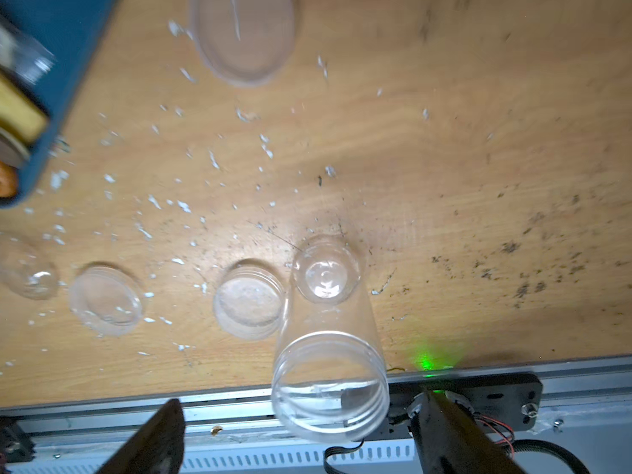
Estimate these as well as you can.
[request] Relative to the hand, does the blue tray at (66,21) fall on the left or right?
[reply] left
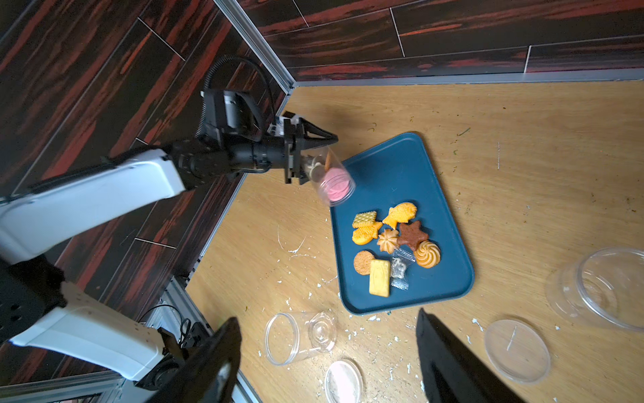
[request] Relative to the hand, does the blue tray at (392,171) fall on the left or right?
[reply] right
